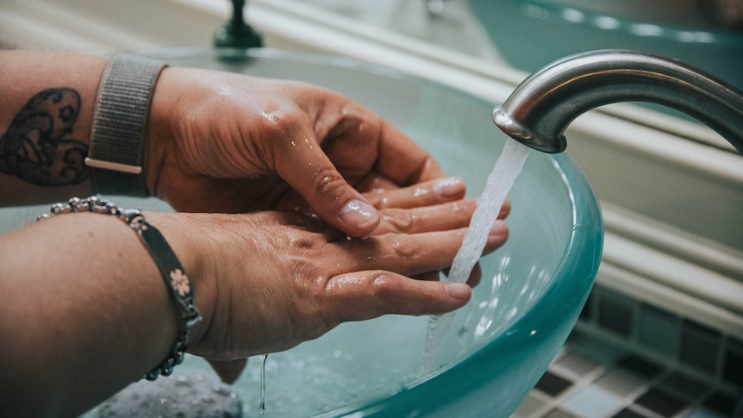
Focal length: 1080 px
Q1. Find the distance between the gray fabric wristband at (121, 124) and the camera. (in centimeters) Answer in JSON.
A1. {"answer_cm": 52.0}

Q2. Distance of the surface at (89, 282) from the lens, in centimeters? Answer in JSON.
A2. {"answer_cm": 37.8}

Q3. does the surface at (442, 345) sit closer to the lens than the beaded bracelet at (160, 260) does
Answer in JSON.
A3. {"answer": false}

